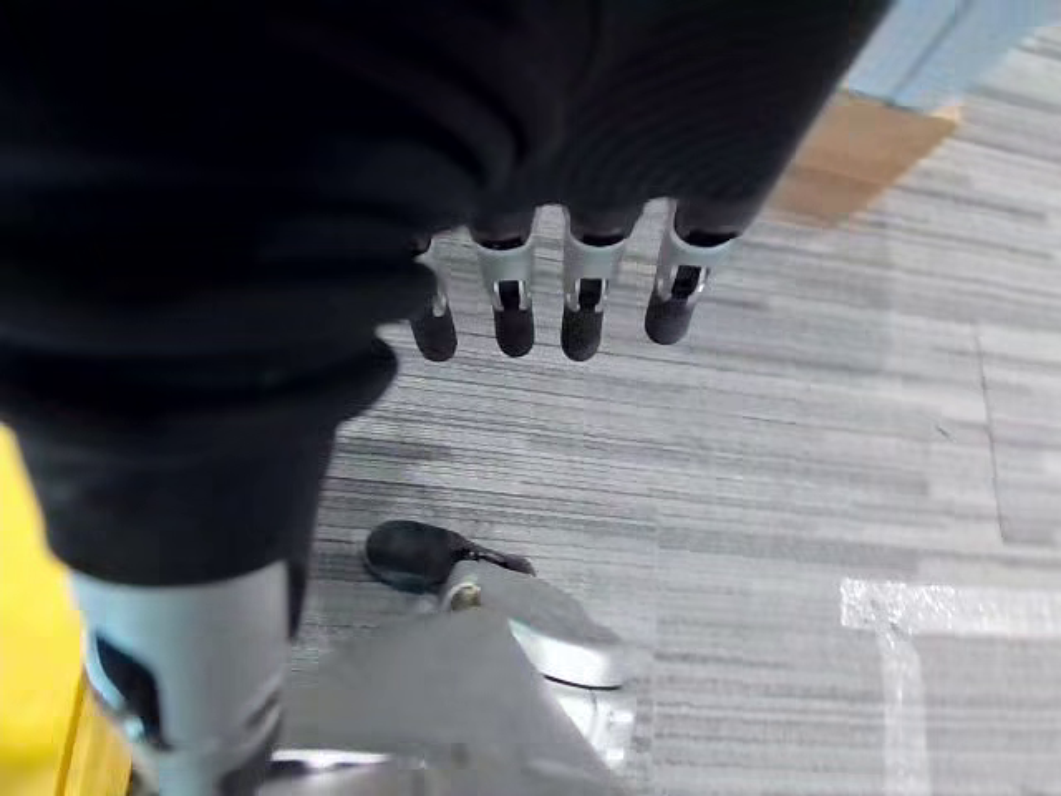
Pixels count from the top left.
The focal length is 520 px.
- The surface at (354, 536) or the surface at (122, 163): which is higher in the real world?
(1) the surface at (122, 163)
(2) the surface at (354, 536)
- 1
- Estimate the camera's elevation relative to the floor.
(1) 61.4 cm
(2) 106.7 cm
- 1
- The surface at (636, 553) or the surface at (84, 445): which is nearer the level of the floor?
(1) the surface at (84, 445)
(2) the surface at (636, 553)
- 2
